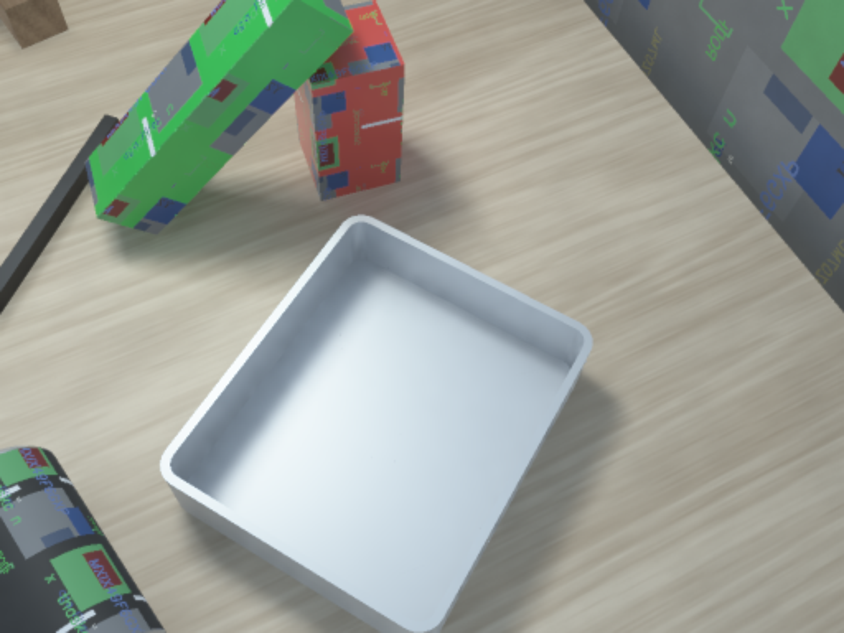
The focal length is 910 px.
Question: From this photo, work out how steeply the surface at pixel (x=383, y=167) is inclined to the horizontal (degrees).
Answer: ~90°

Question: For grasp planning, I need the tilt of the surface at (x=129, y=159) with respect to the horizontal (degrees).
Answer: ~45°

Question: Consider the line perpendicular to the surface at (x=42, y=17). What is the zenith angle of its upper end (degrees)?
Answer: ~90°

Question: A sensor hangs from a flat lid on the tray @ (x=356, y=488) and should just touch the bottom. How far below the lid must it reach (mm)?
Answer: ~40 mm

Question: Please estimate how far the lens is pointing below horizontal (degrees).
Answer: ~60°

